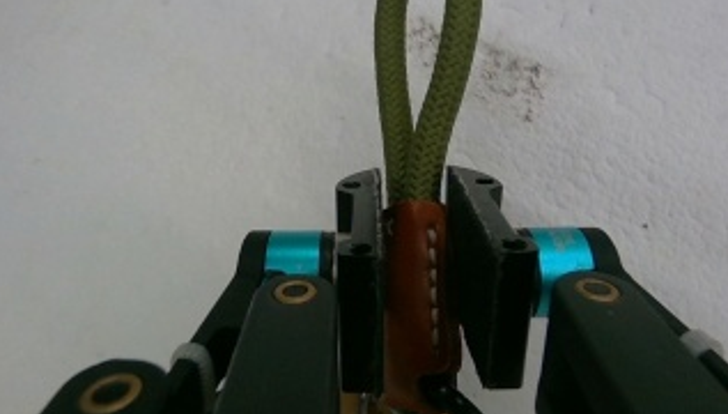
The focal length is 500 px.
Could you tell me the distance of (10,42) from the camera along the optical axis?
0.213m

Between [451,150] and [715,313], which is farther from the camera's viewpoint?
[451,150]

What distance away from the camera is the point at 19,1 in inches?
8.73

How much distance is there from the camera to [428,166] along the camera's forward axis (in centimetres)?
10.0

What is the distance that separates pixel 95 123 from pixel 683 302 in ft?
0.656

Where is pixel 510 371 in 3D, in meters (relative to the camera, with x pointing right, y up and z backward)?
(0.024, -0.027, -0.083)

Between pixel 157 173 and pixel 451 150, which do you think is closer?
pixel 451 150

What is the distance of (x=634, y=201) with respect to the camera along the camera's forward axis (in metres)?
0.136

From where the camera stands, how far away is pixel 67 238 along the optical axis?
0.172m

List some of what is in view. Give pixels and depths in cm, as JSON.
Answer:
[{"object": "brown leather sleeve", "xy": [419, 297], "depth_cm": 9.5}]

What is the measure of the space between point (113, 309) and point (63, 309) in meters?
0.019

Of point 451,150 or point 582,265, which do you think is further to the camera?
point 451,150

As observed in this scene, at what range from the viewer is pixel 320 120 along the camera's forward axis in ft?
0.545

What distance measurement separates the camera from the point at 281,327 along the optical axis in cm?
6.3

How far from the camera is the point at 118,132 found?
0.183 metres

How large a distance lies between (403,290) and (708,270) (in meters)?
0.087

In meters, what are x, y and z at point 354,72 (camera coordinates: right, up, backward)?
(-0.003, 0.046, -0.170)

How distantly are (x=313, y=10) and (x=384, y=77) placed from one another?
9.1cm
